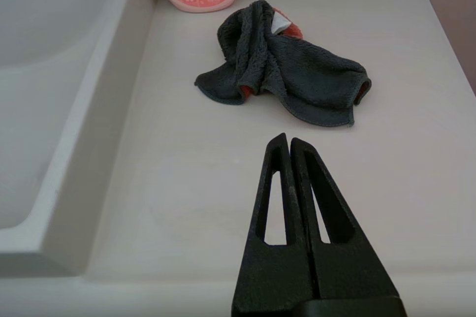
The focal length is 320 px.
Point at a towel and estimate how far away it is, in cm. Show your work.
Pixel: (282, 67)
Opposite edges: (218, 40), (354, 105)
Size in pixels = √((354 − 218)² + (105 − 40)²) = 151 px
Physical size ≈ 16.5 cm
Depth = focal length × physical size ÷ size in pixels = 320 × 16.5 ÷ 151 = 35.0 cm
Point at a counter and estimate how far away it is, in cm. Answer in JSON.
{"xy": [189, 192], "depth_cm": 28.8}
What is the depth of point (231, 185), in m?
0.29
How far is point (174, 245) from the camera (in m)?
0.26
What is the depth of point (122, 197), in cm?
28.7
